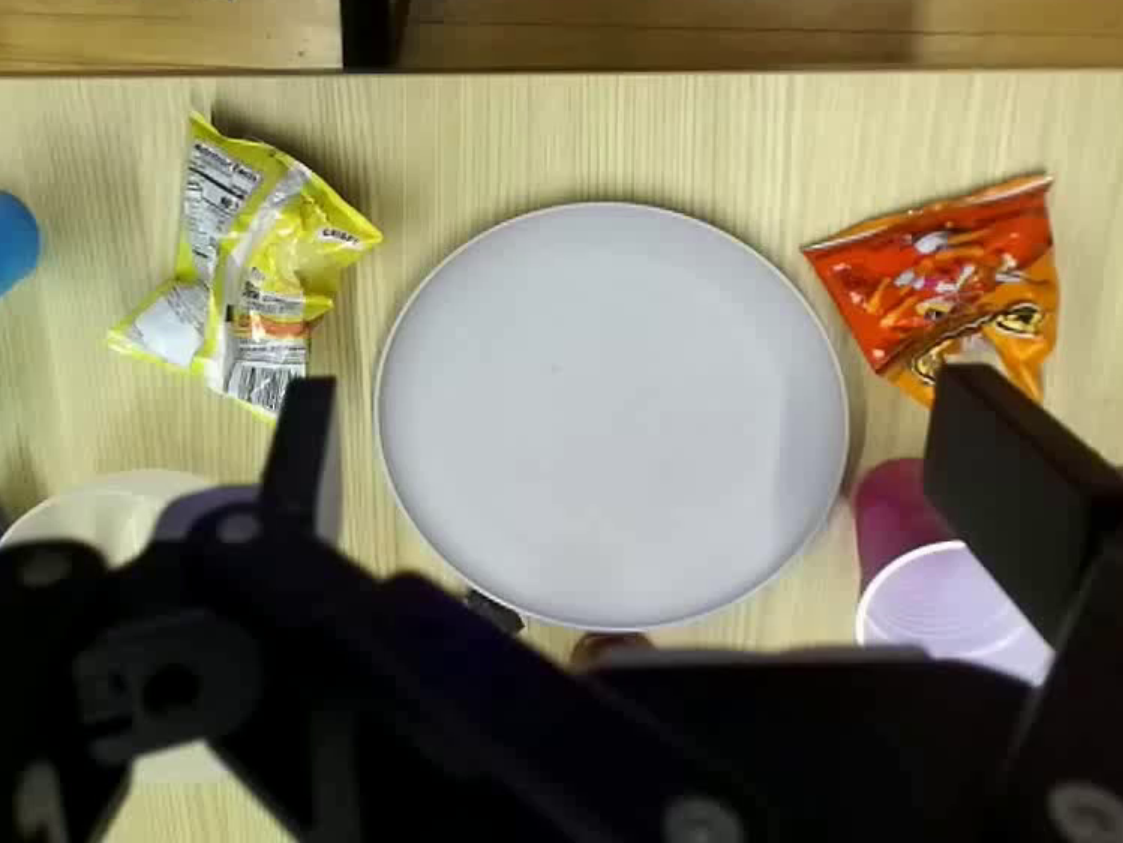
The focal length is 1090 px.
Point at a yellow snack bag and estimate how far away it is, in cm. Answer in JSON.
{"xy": [276, 233], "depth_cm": 58.6}
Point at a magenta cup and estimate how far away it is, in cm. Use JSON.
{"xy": [936, 605], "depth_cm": 58.2}
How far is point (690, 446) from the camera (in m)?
0.627
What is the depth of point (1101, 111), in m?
0.538
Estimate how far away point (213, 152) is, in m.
0.594
